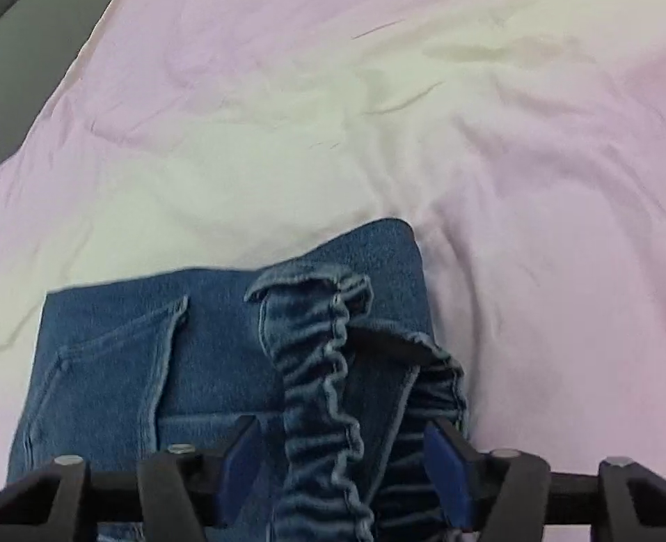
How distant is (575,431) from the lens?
0.190 meters

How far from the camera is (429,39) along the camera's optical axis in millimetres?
396

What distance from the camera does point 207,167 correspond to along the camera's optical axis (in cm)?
42.5

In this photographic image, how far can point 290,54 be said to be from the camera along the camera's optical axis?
0.457m

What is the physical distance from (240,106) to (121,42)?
1.004 ft

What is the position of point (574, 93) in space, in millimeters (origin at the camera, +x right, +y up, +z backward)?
(146, 111, -279)

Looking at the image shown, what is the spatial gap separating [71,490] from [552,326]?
0.675 ft

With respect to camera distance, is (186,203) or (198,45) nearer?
(186,203)

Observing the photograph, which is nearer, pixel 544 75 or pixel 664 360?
pixel 664 360

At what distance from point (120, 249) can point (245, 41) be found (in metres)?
0.245

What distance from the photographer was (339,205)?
33.4 cm

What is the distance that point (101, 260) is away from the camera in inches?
17.00

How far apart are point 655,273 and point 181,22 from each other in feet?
1.839

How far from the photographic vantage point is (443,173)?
1.015 feet

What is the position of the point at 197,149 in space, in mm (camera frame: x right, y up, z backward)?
(-122, 110, -447)

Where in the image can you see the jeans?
(128, 364)

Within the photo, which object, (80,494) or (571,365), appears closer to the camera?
(80,494)

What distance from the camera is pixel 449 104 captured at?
341 mm
